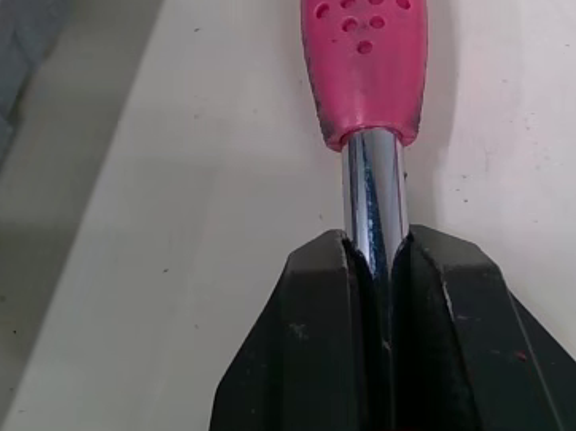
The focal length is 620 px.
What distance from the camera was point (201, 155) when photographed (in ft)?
0.35

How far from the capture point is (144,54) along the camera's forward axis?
11.3 cm

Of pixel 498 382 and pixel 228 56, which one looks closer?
pixel 498 382

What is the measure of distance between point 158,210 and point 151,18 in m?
0.04

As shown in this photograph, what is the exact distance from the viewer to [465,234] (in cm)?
10.0

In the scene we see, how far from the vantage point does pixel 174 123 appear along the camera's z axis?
108mm

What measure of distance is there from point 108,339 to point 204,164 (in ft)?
0.10

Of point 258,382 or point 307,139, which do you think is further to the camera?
point 307,139

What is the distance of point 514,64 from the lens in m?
0.11

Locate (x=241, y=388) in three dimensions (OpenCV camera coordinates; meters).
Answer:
(-0.005, 0.018, 0.066)

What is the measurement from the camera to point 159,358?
0.10m

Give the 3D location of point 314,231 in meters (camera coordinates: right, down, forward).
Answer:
(0.004, 0.003, 0.102)

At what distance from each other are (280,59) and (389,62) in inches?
0.88

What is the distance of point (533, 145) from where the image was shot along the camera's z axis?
105mm

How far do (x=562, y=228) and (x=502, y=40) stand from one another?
37mm

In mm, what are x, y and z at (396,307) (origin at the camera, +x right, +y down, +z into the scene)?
(15, 13, 87)

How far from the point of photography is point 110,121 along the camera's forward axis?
109 mm

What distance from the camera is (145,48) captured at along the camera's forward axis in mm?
113

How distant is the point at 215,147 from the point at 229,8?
28mm
